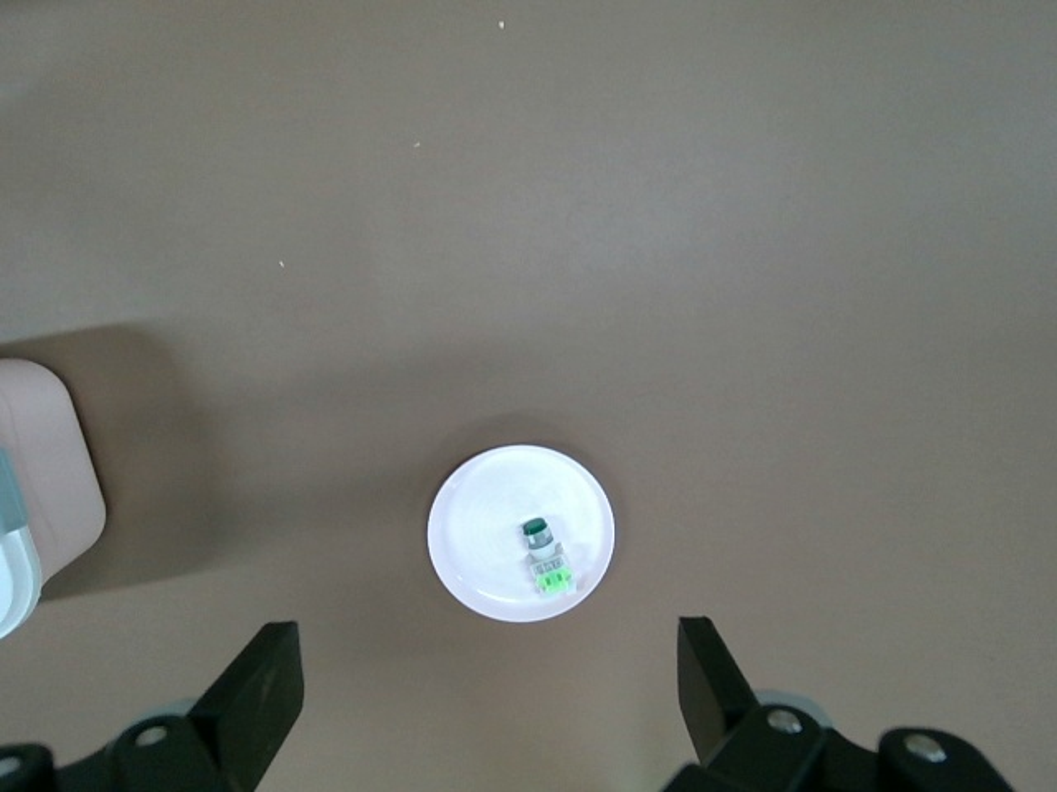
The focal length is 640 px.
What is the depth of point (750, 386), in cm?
63.0
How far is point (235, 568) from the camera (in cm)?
65.1
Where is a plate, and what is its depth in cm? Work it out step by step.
Position in the image: (512, 485)
Edges: (428, 533), (613, 533)
Apparent span = 613 - 428 = 185 px
Physical span: about 18.4 cm
Depth = focal length * physical span / apparent span = 640 * 18.4 / 185 = 63.7 cm
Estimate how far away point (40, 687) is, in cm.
66.8
